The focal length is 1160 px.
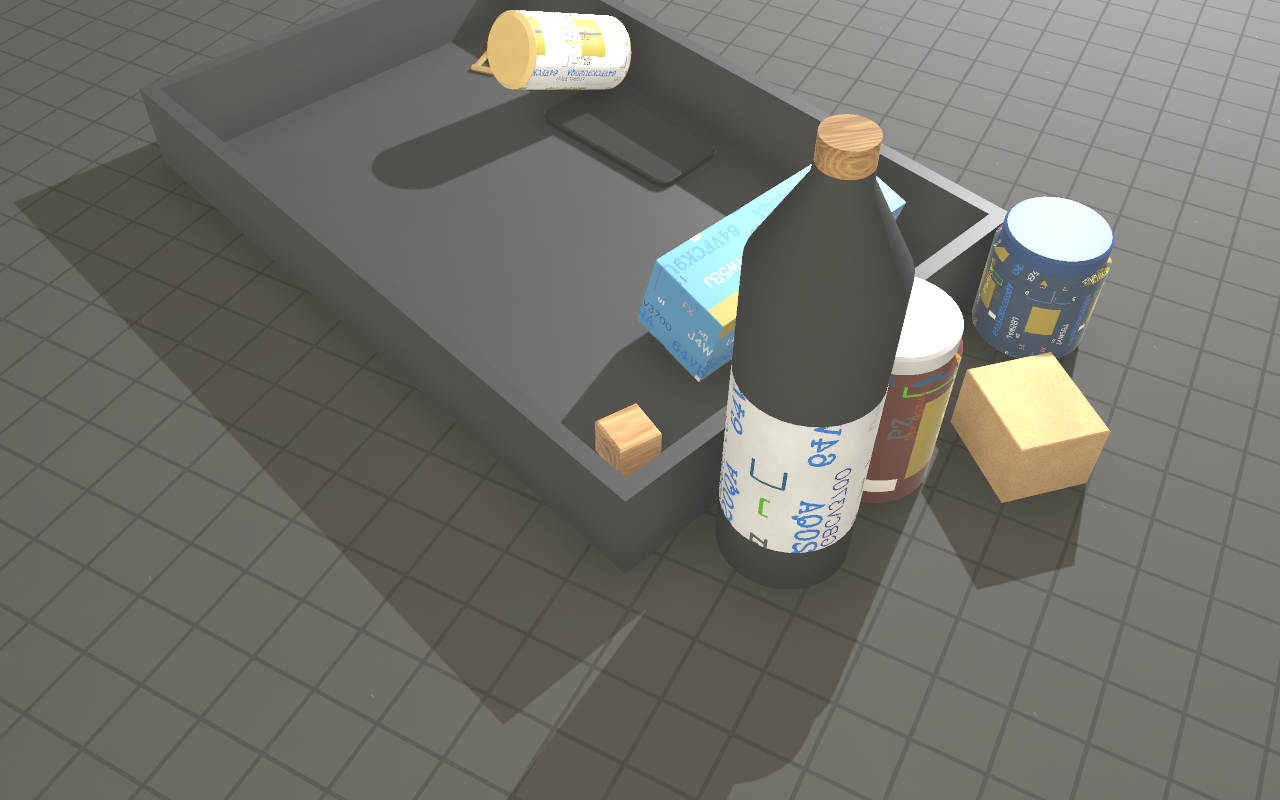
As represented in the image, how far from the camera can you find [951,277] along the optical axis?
0.859 meters

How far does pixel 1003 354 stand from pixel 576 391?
0.325 m

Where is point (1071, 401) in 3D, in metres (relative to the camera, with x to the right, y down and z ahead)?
(0.287, 0.001, 0.774)

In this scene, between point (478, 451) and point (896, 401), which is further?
point (478, 451)

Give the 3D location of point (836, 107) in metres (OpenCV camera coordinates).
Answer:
(0.187, -0.278, 1.106)

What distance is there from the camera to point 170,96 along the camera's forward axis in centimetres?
99.0

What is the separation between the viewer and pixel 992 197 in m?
1.014

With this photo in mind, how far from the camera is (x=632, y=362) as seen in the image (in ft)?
2.846

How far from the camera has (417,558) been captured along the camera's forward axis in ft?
2.457

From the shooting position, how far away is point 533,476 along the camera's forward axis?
77.3 centimetres

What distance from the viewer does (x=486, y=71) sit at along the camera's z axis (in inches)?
44.51

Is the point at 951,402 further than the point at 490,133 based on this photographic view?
No

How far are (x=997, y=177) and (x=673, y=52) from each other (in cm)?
31.0

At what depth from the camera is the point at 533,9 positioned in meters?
1.176

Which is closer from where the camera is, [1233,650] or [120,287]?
[1233,650]

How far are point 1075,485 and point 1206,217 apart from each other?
350 millimetres

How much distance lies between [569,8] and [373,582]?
2.107ft

